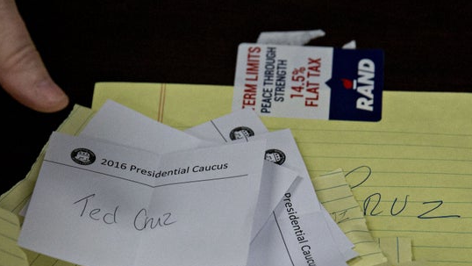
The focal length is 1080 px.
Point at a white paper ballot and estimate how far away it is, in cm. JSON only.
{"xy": [145, 206], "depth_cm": 53.5}
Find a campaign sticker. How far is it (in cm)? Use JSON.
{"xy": [310, 82], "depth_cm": 59.6}
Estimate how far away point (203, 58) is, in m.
0.61
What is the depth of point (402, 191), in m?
0.55
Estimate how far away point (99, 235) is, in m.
0.53
